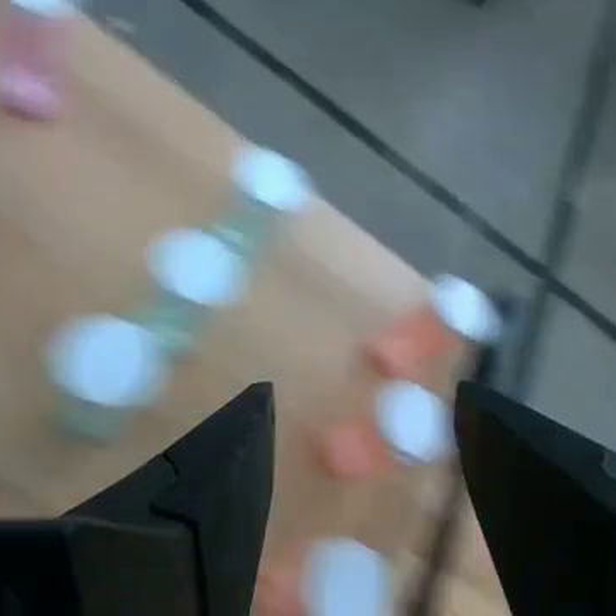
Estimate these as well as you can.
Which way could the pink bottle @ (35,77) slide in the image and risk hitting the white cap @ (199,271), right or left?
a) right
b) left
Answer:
a
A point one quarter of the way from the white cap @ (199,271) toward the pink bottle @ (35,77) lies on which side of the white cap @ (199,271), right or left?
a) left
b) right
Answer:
a
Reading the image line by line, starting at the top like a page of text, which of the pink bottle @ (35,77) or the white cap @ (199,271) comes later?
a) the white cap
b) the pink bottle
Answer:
a
